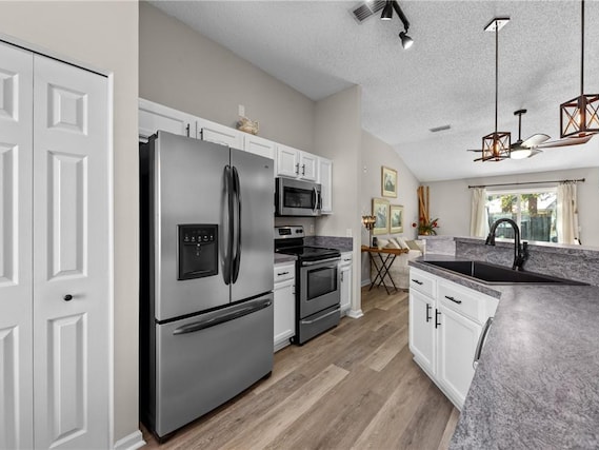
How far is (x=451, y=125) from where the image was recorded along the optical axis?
513 centimetres

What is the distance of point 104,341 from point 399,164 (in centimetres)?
691

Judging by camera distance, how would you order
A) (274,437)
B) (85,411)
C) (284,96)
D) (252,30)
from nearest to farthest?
(85,411), (274,437), (252,30), (284,96)

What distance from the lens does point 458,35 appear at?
2643 millimetres

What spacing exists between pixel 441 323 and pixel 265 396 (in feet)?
4.49

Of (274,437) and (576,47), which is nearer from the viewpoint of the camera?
(274,437)

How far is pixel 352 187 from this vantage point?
364 cm

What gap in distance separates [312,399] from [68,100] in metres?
2.32

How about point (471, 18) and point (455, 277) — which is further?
point (471, 18)

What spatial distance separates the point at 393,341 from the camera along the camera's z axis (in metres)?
2.92

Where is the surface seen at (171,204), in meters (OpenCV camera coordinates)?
(-0.76, -0.12, 1.56)

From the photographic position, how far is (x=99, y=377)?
136 centimetres

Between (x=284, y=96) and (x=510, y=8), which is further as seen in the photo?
(x=284, y=96)

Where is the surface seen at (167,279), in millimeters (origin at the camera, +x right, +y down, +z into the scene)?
(-771, 319, 1548)

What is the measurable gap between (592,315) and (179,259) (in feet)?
6.11

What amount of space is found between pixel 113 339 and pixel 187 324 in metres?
0.38

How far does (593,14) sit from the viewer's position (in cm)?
245

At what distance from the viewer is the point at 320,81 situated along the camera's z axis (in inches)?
138

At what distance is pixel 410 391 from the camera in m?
2.08

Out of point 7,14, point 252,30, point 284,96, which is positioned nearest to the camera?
point 7,14

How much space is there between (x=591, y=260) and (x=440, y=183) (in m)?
7.24

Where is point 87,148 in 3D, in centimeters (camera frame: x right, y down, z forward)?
(-107, -39, 132)

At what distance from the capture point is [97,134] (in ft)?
4.43
